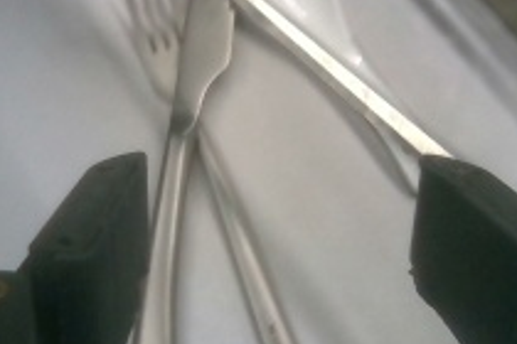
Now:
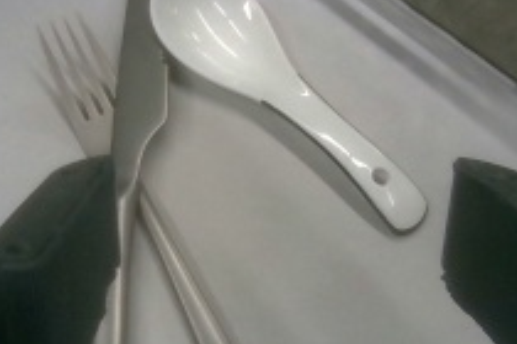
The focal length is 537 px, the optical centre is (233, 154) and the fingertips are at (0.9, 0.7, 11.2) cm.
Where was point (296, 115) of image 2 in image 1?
[344, 79]
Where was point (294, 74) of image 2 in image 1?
[348, 39]
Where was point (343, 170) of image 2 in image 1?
[376, 134]
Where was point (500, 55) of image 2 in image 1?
out of view
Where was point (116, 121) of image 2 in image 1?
[182, 59]
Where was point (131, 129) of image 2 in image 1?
[195, 68]
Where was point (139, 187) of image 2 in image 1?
[198, 124]
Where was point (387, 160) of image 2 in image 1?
[416, 130]
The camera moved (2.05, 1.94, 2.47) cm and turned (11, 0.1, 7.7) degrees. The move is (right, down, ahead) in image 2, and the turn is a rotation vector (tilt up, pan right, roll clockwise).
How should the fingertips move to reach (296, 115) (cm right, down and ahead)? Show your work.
In image 1: (344, 79)
Lens distortion: small
Corrected for the turn = (344, 79) rotated by (-11, -0.1, -7.7) degrees = (338, 168)
Parallax in y = 168 − 115 = 53 px
Pixels from centre = 168 − 154 = 14 px
Depth = (focal length × move down − pixels from centre × move ahead) / parallax = (537 × 1.94 − 14 × 2.47) / 53 = (1041.78 − 34.58) / 53 = 1007.2 / 53 = 19.0 cm
Right of the camera = (x − centre x) × depth / focal length = (296 − 233) × 19.0 / 537 = 2.2 cm
Down from the camera = (y − centre y) × depth / focal length = (115 − 154) × 19.0 / 537 = -1.4 cm
Offset = (right, down, depth) − fingertips = (2.2, -1.4, 19.0) − (0.9, 0.7, 11.2) = (1.3, -2.1, 7.8) cm
Between the fingers? no
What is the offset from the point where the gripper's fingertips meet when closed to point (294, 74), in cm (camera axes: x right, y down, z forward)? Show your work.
In image 1: (348, 39)
Lens distortion: small
Corrected for the turn = (348, 39) rotated by (-11, -0.1, -7.7) degrees = (335, 130)
Parallax in y = 130 − 74 = 56 px
Pixels from centre = 130 − 154 = -24 px
Depth = (focal length × move down − pixels from centre × move ahead) / parallax = (537 × 1.94 − (-24) × 2.47) / 56 = (1041.78 − (-59.28)) / 56 = 1101.06 / 56 = 19.7 cm
Right of the camera = (x − centre x) × depth / focal length = (294 − 233) × 19.7 / 537 = 2.2 cm
Down from the camera = (y − centre y) × depth / focal length = (74 − 154) × 19.7 / 537 = -2.9 cm
Offset = (right, down, depth) − fingertips = (2.2, -2.9, 19.7) − (0.9, 0.7, 11.2) = (1.3, -3.6, 8.5) cm
Between the fingers? no
